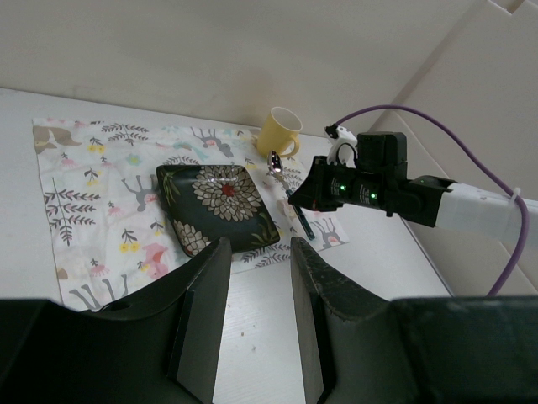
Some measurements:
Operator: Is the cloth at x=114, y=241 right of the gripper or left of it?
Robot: left
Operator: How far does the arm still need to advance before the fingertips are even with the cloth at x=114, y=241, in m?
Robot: 0.180
